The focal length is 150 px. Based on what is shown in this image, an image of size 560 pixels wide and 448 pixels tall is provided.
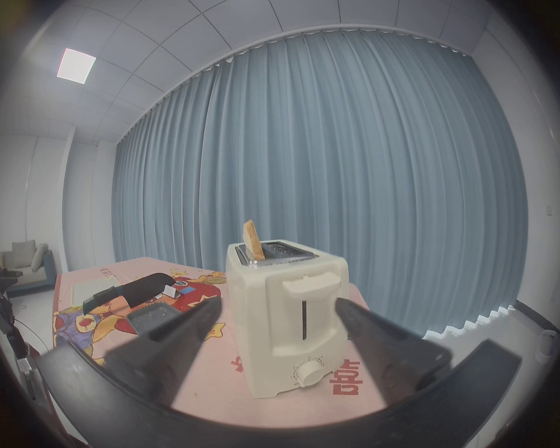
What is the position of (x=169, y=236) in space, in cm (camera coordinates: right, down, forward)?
(-121.2, 14.0, 144.6)

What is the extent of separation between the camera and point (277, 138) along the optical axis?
1024 mm

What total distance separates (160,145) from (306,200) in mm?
1918

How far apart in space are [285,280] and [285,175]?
960 mm

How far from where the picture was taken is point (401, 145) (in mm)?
753

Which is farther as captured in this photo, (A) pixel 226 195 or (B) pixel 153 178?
(B) pixel 153 178

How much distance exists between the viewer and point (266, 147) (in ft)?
3.334

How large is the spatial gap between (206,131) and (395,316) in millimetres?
2151

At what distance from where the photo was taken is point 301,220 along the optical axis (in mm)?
978

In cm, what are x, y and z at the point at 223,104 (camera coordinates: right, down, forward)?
(-53.6, -113.6, 116.1)

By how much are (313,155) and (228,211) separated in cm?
76.0

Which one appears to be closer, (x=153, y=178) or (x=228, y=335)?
(x=228, y=335)

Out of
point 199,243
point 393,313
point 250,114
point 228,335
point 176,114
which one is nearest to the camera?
point 228,335

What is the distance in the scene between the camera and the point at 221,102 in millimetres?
1172

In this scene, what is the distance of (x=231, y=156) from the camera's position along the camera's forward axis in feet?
3.781

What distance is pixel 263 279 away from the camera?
121 millimetres

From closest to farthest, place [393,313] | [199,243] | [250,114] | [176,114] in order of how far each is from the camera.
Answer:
[393,313], [250,114], [199,243], [176,114]

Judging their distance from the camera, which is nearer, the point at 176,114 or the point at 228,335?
the point at 228,335

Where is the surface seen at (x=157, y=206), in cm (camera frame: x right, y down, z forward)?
(-143.8, -20.2, 148.3)

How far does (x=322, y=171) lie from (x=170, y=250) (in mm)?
1698

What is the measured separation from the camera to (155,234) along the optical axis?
1.510m

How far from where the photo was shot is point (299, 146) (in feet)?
3.163

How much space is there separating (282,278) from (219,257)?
47.85 inches
